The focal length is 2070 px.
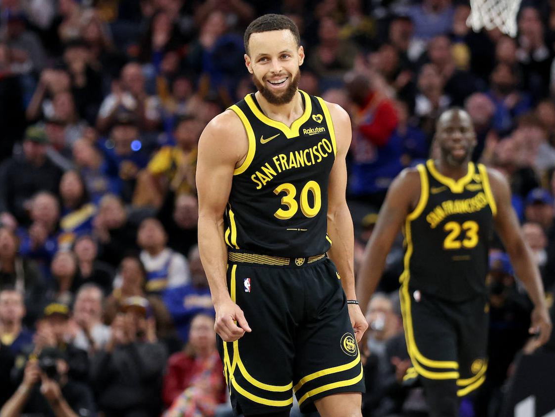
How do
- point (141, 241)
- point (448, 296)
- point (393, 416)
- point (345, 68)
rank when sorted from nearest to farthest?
1. point (448, 296)
2. point (393, 416)
3. point (141, 241)
4. point (345, 68)

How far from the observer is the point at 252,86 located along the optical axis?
28.4 metres

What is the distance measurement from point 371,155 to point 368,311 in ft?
18.0

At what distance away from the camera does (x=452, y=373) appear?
14.4 meters

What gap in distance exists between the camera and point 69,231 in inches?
1004

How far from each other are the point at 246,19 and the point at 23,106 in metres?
3.93

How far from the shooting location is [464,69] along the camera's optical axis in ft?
92.0

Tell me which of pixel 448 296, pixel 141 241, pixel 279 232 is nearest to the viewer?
pixel 279 232

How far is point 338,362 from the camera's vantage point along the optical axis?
1042cm

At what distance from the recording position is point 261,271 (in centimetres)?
1048

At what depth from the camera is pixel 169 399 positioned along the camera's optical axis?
66.0ft

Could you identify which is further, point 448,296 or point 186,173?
point 186,173

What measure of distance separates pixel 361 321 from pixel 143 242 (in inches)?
514

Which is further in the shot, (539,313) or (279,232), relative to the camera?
(539,313)

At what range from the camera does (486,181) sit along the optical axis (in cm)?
1503

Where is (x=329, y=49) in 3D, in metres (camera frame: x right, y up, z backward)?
(0.73, 2.24, -29.23)

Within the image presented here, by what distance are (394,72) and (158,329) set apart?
776 centimetres

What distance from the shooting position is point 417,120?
26684 mm

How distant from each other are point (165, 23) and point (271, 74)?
21.3 meters

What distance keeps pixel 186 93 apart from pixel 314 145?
61.7 ft

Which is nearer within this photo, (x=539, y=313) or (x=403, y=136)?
(x=539, y=313)

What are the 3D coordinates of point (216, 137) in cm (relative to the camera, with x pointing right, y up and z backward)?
(-30, 35, -1026)

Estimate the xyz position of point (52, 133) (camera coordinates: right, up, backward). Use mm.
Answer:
(-3055, 1018, -28068)
